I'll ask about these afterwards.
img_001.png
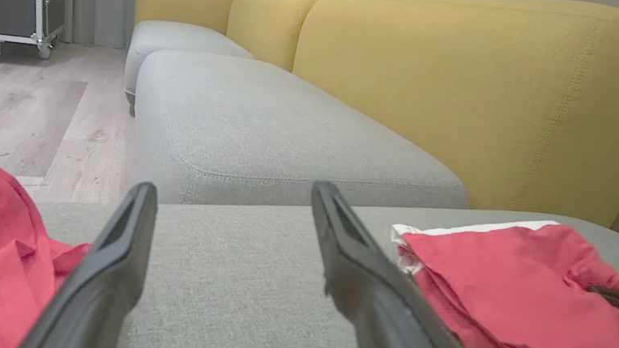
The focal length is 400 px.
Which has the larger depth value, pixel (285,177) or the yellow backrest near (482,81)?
the yellow backrest near (482,81)

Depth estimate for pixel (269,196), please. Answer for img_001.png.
59.9 centimeters

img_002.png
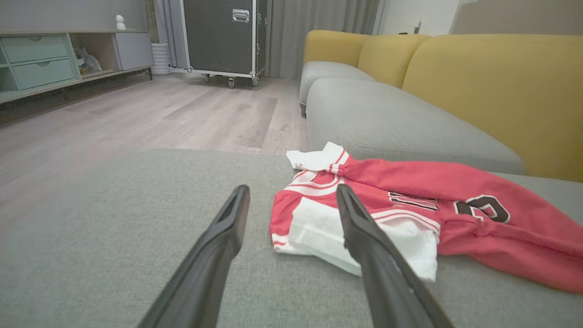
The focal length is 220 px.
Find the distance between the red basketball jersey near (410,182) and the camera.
28.9 centimeters

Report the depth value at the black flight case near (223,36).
216.6 centimeters

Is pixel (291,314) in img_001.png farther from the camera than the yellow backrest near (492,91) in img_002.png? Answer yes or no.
no

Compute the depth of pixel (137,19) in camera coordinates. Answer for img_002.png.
251.4 centimeters

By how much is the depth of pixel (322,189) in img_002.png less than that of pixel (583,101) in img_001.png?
43.7 centimeters

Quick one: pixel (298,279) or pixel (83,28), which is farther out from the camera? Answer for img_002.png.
pixel (83,28)

